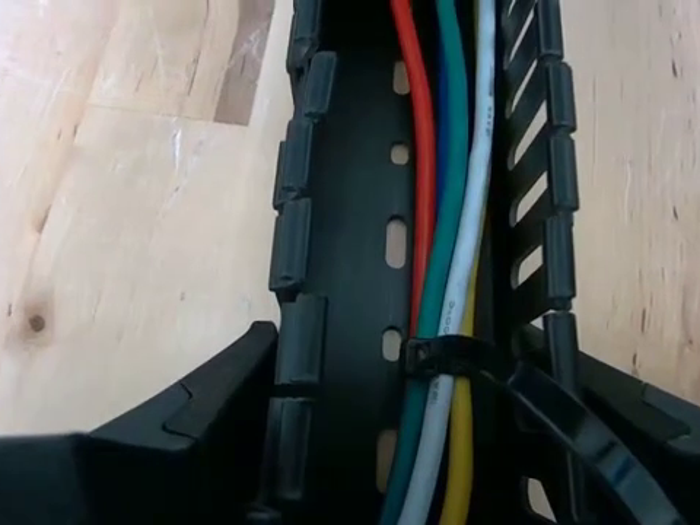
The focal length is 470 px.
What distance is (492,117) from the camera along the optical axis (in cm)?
10.6

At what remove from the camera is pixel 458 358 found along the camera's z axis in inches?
3.53

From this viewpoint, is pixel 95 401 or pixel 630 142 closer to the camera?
pixel 95 401

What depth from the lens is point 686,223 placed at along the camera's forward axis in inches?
4.94

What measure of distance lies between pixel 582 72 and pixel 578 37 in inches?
0.52

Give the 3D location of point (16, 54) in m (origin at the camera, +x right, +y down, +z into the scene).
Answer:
(-0.089, -0.056, 0.127)

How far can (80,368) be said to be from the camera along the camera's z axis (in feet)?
0.34

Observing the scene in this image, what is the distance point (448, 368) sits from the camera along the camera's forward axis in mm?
91

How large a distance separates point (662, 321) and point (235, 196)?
0.11m

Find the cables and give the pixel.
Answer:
(446, 174)

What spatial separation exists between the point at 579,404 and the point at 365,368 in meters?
0.04

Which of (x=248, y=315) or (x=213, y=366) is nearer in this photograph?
(x=213, y=366)

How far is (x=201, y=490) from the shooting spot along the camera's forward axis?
0.06m

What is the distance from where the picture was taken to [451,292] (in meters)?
0.09

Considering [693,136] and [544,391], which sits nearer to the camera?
[544,391]

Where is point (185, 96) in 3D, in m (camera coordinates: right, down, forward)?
(-0.044, -0.044, 0.126)

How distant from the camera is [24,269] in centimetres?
10.9

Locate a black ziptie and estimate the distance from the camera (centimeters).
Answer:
(446,355), 9.0 centimeters

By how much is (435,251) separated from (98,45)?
108 millimetres
